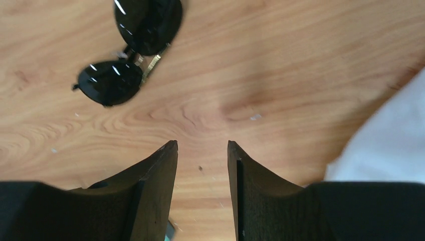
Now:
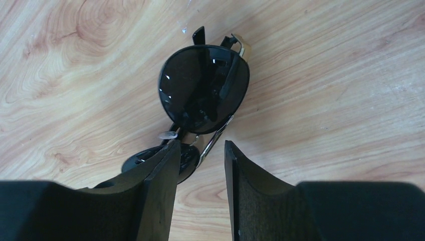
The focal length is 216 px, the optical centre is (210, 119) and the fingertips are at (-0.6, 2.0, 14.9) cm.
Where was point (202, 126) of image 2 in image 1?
[147, 50]
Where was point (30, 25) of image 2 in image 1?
out of view
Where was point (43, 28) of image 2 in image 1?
out of view
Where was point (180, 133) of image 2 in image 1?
[132, 54]
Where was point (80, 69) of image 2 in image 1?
out of view
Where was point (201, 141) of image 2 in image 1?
[145, 62]
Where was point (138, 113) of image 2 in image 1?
[97, 37]
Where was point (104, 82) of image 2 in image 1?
[75, 7]
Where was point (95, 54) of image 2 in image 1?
out of view
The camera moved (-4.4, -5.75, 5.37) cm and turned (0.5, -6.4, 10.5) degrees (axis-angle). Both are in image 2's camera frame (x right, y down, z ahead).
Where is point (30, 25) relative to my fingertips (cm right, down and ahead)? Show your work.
Same point in image 1: out of view, so can't triangulate
Depth ~ 20.1 cm
Right of the camera ~ -17.0 cm
Down from the camera ~ -8.8 cm
Offset = (right, down, depth) - fingertips = (-17.0, -8.8, 20.1) - (-0.6, 2.0, 14.9) = (-16.4, -10.8, 5.2) cm
Would the fingertips close on that exact spot? no
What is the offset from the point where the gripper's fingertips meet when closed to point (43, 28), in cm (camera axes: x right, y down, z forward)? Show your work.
Same point in image 1: out of view, so can't triangulate
Depth ~ 19.6 cm
Right of the camera ~ -15.3 cm
Down from the camera ~ -8.3 cm
Offset = (right, down, depth) - fingertips = (-15.3, -8.3, 19.6) - (-0.6, 2.0, 14.9) = (-14.7, -10.3, 4.7) cm
Would the fingertips close on that exact spot? no
